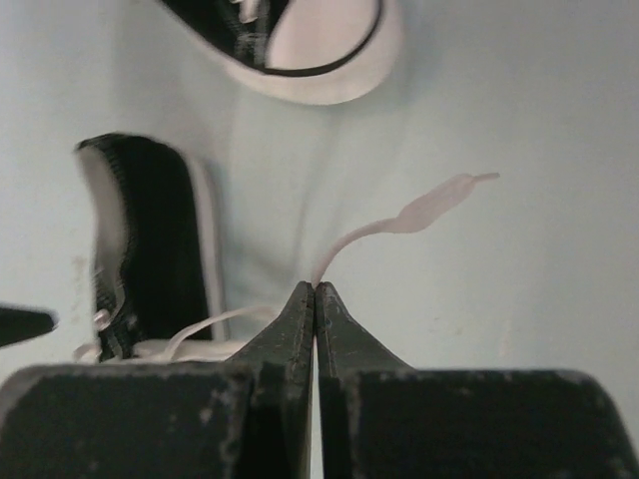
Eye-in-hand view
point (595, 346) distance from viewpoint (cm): 21.0
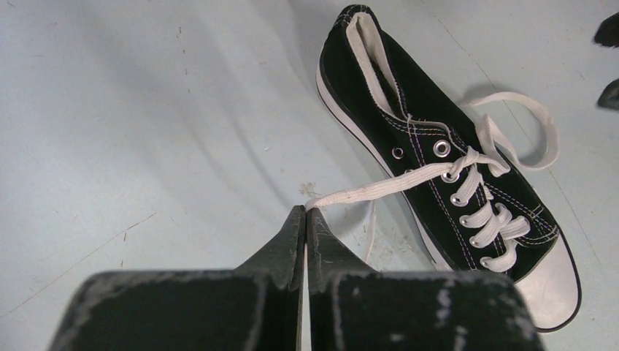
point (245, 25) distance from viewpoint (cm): 23.5
